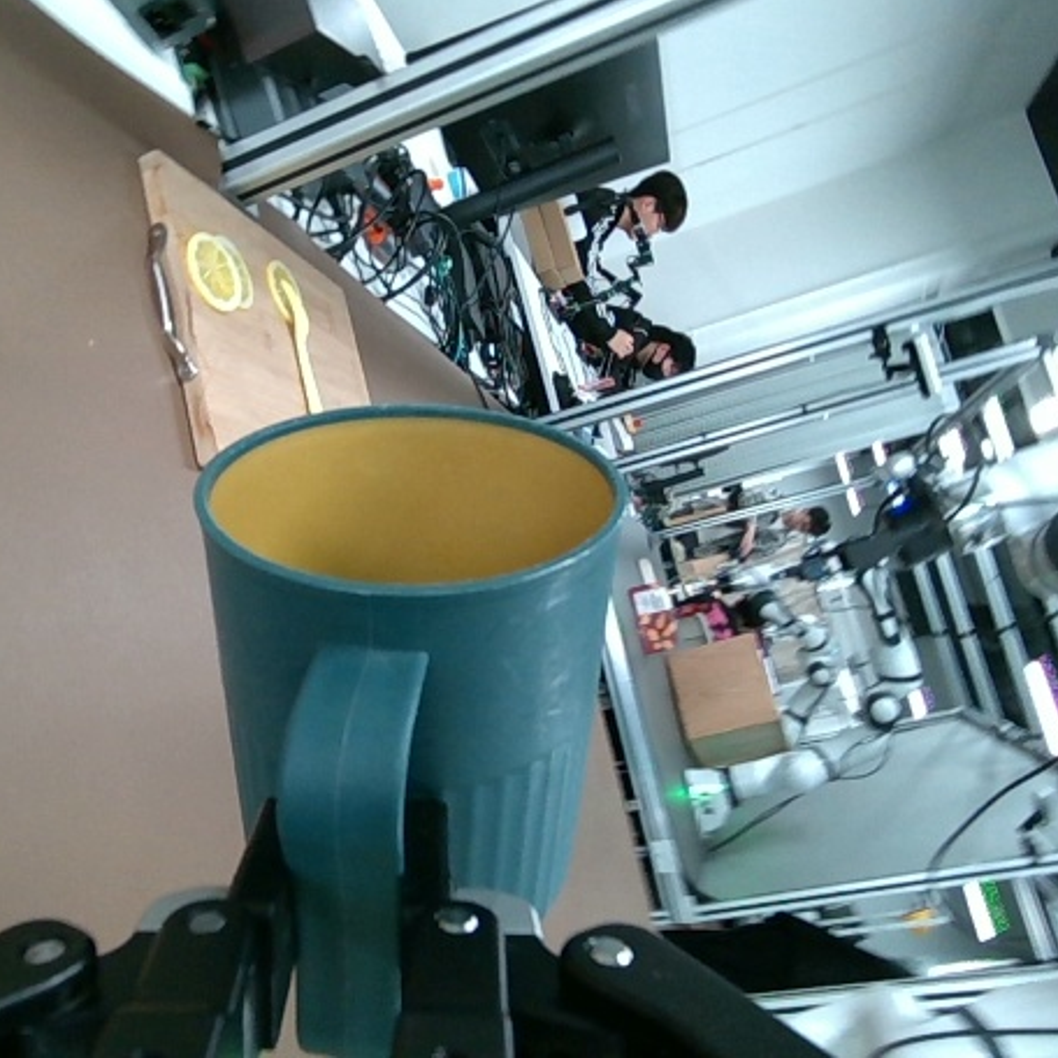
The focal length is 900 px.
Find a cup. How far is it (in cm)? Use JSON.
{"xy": [409, 560], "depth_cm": 19.2}
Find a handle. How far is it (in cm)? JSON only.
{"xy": [346, 745], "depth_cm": 11.9}
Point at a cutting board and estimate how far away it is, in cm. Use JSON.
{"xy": [244, 386], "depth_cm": 66.8}
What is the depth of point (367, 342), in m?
1.00
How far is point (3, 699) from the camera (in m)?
0.40
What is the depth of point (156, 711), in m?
0.49
